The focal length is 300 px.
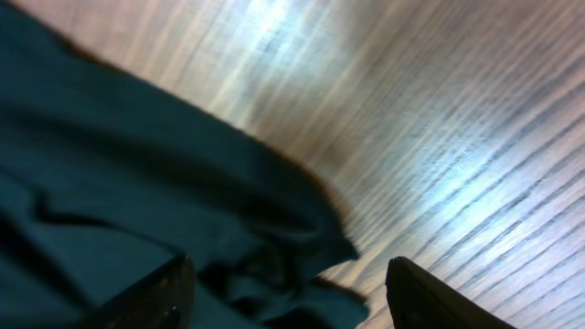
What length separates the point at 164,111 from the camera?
0.134m

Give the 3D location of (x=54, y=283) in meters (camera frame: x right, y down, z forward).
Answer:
(-0.155, 0.079, 0.193)

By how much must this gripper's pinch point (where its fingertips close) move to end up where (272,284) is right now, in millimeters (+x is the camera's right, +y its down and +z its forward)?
(-9, 31, 66)

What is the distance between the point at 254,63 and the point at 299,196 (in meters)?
0.063

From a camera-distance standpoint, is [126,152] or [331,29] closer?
[331,29]

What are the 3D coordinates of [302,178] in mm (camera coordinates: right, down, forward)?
(6, 7, 137)

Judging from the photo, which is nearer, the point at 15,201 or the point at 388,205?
the point at 388,205

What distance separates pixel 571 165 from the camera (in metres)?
0.117

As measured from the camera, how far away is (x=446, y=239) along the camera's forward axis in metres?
0.139

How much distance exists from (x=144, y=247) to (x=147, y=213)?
0.024m

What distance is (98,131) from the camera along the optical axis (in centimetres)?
14.3

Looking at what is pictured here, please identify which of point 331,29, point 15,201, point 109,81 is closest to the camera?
point 331,29

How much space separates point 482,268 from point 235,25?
15.7 centimetres

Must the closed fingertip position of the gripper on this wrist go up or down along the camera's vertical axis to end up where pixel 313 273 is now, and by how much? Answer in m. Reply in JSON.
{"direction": "down", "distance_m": 0.024}

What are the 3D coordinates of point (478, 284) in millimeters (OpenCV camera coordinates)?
(94, 61, 146)

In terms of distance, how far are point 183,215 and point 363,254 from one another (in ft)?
0.313

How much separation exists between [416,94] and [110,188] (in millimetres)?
155

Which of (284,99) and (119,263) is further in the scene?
(119,263)

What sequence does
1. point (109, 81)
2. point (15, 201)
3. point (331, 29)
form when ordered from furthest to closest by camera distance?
point (15, 201), point (109, 81), point (331, 29)

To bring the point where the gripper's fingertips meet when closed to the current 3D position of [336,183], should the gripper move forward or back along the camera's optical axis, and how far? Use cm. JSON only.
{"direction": "forward", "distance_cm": 4.1}

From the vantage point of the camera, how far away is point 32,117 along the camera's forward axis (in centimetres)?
14.5

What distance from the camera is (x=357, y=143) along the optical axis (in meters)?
0.127

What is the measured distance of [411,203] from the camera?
0.440ft

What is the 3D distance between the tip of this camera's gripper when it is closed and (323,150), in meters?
0.056

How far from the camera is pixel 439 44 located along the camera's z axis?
0.107 metres

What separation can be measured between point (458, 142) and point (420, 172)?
0.063 feet

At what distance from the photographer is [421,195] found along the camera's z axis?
0.432ft
